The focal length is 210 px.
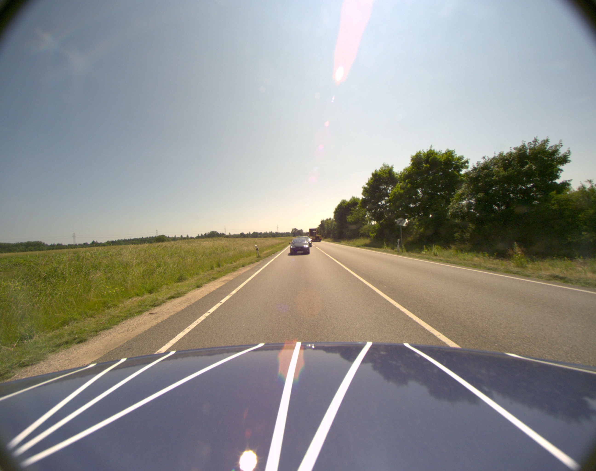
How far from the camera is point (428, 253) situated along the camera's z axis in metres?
14.7

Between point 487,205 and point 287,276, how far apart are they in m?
13.5

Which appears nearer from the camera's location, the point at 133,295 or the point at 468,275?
the point at 133,295

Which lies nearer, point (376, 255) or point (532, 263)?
point (532, 263)

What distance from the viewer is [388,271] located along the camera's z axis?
9097mm

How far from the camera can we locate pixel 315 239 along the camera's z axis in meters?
52.1

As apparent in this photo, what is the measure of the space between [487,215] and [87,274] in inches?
837

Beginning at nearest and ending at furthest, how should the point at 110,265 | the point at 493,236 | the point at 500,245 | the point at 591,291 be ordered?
the point at 591,291 < the point at 110,265 < the point at 500,245 < the point at 493,236

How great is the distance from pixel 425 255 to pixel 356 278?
9926mm

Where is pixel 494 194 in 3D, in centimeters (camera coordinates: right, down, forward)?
(1201, -266, 1286)

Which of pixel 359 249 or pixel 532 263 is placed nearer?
pixel 532 263

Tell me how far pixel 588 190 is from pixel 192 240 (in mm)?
43076

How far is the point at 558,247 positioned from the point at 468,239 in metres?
5.28

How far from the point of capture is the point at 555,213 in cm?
1023

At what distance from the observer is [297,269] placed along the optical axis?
10293mm

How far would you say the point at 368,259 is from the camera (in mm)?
13533

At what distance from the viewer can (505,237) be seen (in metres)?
12.4

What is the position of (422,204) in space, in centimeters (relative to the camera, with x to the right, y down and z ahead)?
(1176, -318, 2002)

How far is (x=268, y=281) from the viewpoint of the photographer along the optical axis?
26.2ft

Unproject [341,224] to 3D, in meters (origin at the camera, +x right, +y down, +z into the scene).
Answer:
(10.28, -3.36, 51.32)

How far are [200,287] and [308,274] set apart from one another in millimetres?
4223

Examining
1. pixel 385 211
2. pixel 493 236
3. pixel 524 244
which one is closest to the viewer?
pixel 524 244

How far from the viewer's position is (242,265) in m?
12.9
